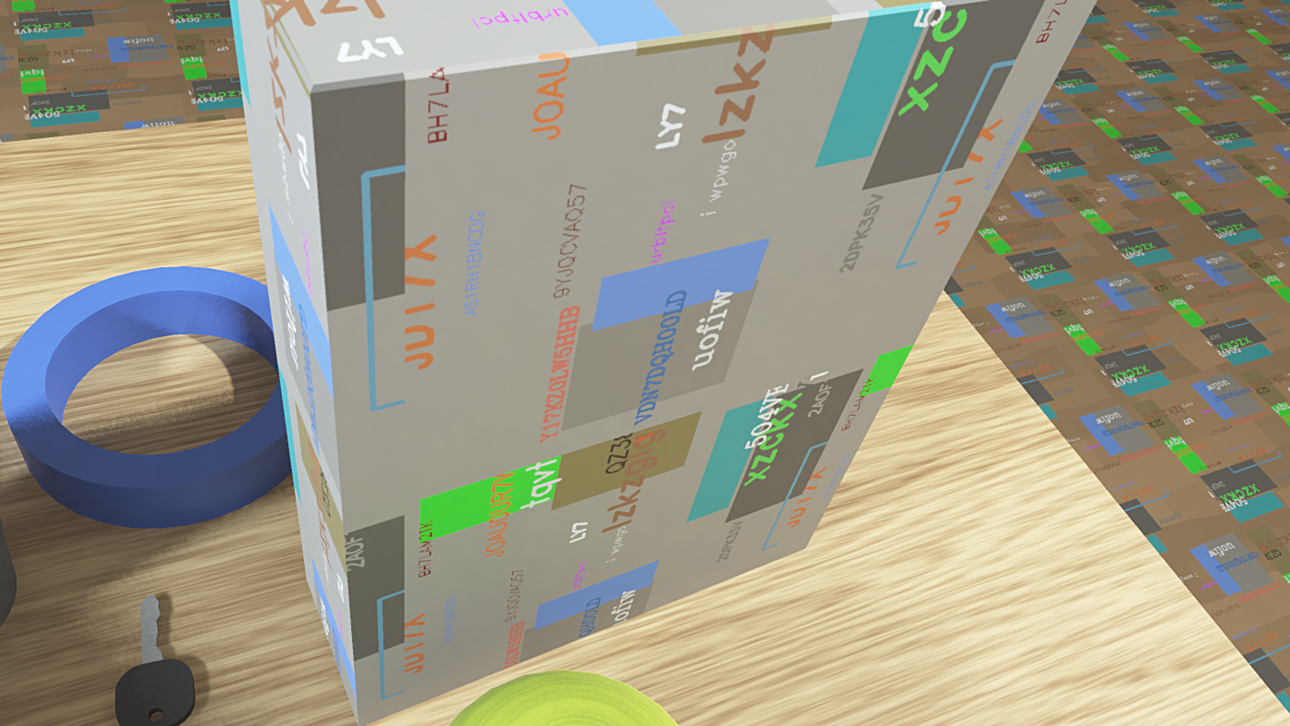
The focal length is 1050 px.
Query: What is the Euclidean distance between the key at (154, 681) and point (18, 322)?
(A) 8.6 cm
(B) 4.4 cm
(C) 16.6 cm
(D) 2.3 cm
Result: C
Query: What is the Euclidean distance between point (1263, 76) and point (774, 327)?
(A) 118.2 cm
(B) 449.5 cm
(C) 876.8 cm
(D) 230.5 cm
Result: D
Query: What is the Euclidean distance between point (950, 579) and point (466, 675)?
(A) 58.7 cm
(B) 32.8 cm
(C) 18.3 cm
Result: C
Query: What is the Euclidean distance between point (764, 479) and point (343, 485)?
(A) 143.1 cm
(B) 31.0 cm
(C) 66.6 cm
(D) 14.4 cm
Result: D
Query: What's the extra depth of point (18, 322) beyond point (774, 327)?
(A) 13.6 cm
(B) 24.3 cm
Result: A
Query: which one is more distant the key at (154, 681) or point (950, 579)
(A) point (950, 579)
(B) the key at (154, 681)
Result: A
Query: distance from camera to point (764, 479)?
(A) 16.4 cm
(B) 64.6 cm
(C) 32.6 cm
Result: C
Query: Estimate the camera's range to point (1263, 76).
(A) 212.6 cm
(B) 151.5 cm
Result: A
